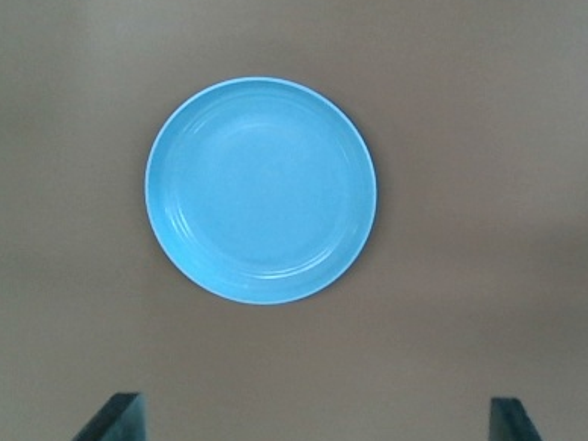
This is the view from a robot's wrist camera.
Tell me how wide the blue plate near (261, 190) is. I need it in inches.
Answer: 8.0
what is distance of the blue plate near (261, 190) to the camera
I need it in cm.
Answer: 52.7
